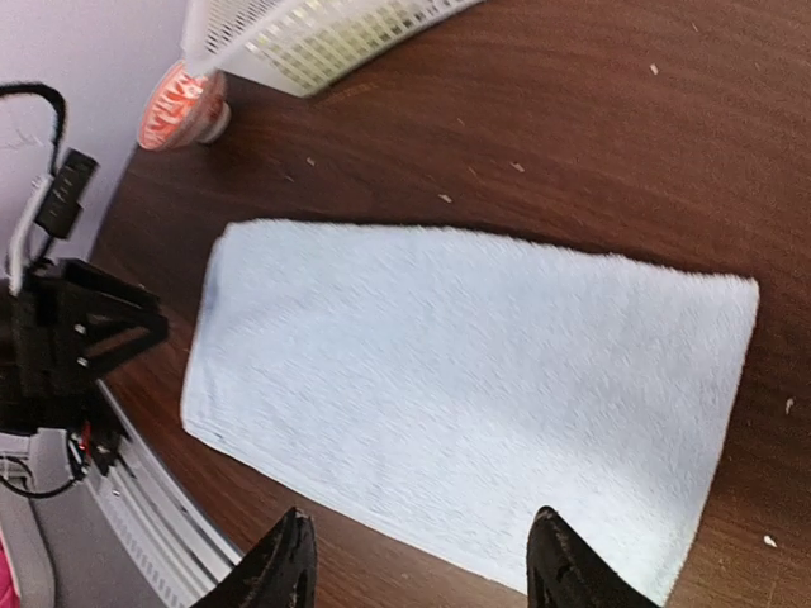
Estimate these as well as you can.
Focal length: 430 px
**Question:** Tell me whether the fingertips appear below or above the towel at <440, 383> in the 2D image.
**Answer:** below

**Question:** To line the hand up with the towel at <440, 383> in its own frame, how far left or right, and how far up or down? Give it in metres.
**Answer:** right by 0.013 m and down by 0.043 m

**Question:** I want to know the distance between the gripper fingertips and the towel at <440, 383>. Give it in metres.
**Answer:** 0.133 m

